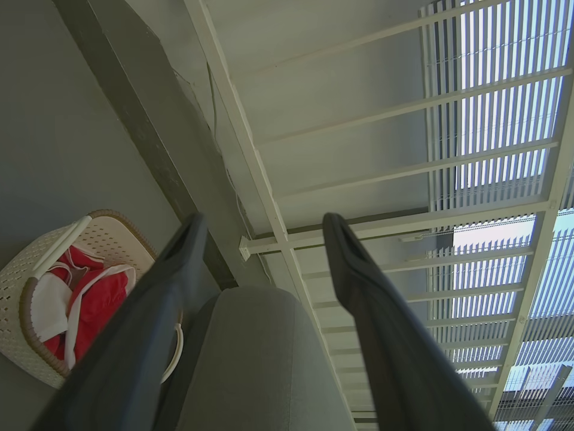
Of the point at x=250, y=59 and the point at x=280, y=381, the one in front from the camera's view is the point at x=280, y=381.
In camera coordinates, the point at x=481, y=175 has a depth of 38.2 inches.
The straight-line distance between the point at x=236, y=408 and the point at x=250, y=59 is 36.1 inches.
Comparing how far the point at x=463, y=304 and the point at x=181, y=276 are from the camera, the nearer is the point at x=181, y=276.
